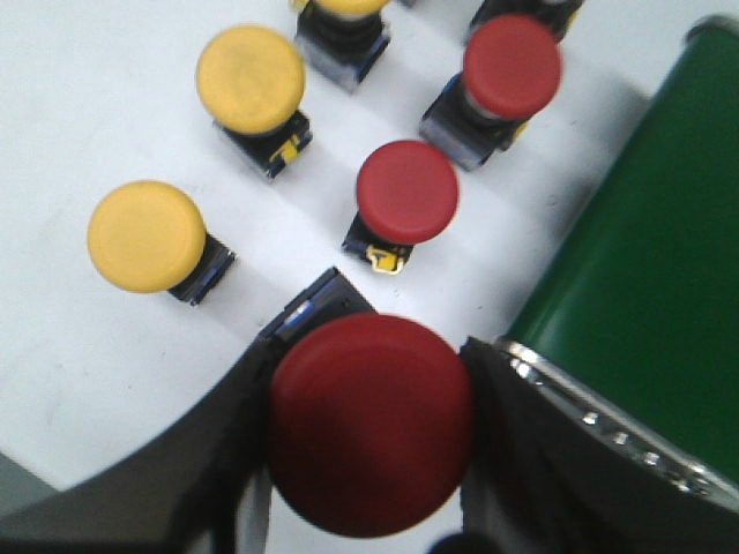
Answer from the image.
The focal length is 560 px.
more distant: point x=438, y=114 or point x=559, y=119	point x=559, y=119
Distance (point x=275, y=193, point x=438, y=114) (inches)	3
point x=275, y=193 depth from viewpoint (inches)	11
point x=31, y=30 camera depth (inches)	11
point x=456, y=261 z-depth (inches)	11
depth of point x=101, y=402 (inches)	10
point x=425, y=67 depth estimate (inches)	11
